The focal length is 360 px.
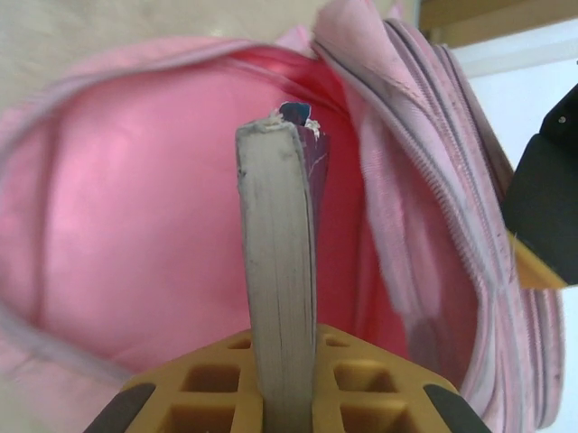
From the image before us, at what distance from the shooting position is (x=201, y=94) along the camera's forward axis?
292 mm

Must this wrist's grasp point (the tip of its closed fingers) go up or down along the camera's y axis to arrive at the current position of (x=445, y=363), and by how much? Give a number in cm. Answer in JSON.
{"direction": "down", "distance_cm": 2.6}

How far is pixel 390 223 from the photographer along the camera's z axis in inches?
5.50

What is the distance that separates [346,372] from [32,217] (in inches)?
8.95

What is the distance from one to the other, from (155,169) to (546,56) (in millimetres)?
639

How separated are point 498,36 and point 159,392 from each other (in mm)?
766

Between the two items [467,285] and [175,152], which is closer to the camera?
[467,285]

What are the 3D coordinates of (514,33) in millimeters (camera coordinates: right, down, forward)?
(389, -309, 603)

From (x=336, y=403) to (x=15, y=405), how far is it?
256 mm

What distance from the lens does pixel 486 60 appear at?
2.069ft

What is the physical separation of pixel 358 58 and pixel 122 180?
7.45 inches

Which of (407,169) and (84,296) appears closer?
(407,169)

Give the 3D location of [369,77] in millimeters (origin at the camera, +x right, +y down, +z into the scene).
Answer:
(33, -54, 140)

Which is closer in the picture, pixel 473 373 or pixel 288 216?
pixel 288 216

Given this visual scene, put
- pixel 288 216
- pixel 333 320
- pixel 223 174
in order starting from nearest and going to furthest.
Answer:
pixel 288 216 < pixel 223 174 < pixel 333 320

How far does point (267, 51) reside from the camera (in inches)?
11.98

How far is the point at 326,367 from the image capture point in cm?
6.9

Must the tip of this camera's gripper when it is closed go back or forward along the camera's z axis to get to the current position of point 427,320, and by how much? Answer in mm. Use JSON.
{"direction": "forward", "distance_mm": 49}

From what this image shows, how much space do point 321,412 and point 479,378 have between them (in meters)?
0.103

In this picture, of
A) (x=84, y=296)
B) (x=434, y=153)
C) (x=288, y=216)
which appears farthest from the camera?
(x=84, y=296)

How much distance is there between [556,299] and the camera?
156 millimetres

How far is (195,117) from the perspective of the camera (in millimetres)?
292

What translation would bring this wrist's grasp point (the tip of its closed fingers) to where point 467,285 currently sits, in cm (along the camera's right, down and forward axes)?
(6.7, -0.7, 3.9)

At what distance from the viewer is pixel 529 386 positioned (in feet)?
0.489

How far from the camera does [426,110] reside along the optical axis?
0.126m

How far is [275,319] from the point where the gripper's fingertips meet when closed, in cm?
4.2

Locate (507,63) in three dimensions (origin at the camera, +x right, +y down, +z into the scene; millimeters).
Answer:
(380, -260, 608)
